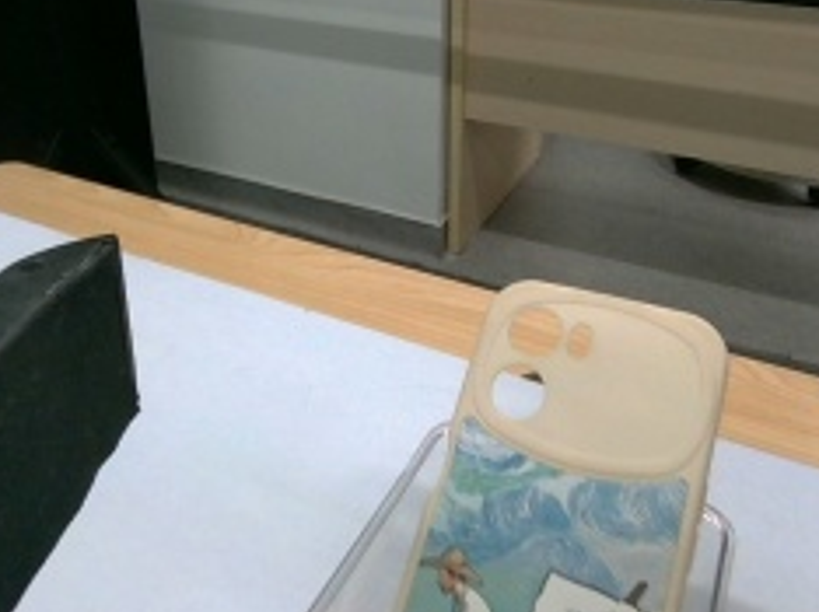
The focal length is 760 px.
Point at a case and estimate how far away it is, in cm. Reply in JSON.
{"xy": [582, 484], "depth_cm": 23.3}
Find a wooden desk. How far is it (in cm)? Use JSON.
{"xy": [796, 61], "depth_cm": 122.6}
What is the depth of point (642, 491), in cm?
22.8
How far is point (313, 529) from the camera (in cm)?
31.4
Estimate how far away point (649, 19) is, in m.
1.307
